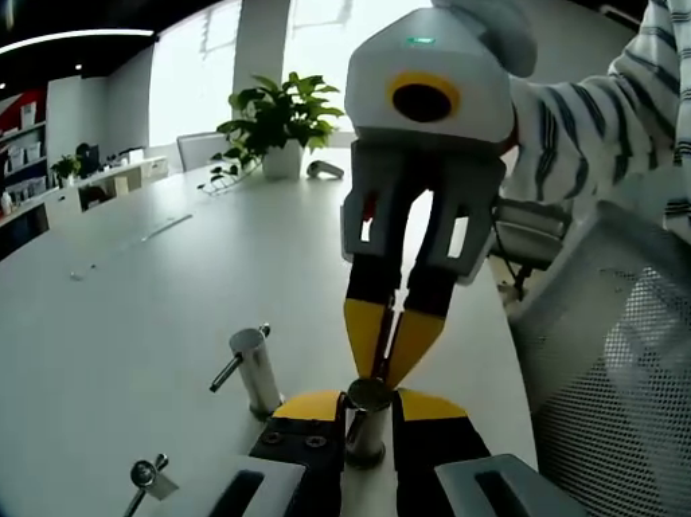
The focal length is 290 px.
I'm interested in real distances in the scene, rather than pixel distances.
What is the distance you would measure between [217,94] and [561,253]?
3546 mm

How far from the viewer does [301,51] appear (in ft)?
7.176

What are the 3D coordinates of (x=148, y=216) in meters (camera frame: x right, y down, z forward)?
(-0.467, -0.101, 0.552)

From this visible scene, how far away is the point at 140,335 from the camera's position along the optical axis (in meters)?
0.218

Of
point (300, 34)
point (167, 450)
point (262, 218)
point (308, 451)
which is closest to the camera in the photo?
point (308, 451)

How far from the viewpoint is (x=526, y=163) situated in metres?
0.164

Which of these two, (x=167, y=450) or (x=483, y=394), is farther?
(x=483, y=394)

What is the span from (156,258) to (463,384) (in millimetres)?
426

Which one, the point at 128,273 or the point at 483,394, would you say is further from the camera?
the point at 128,273

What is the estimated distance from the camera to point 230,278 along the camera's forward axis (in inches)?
12.64

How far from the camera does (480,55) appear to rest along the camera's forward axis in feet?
0.242

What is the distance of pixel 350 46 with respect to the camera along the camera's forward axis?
204.5 centimetres

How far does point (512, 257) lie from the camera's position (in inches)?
44.97

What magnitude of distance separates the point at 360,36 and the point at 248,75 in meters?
1.219

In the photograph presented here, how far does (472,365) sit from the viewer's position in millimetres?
204

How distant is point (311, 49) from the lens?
2151 mm

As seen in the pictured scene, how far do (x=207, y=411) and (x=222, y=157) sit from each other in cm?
77.3

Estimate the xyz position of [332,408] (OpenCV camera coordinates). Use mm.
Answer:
(-5, 55, 93)

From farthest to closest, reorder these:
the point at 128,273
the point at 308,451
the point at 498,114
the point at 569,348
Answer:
the point at 128,273, the point at 569,348, the point at 498,114, the point at 308,451

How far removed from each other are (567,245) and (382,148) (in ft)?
0.716

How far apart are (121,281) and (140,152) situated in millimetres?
3724

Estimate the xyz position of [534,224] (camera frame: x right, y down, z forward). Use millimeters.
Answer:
(1058, -198, 1345)

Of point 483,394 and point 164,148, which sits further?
point 164,148
